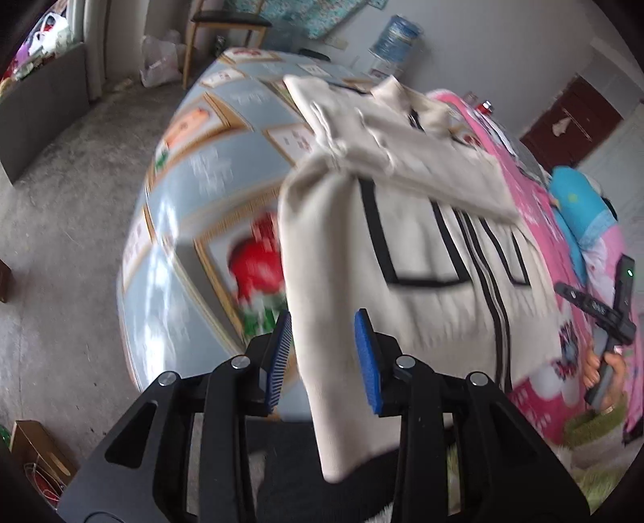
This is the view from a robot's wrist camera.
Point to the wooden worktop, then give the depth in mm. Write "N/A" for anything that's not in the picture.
N/A
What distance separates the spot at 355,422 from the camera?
139 mm
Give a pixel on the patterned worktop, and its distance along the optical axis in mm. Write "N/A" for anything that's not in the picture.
209,188, 184 mm
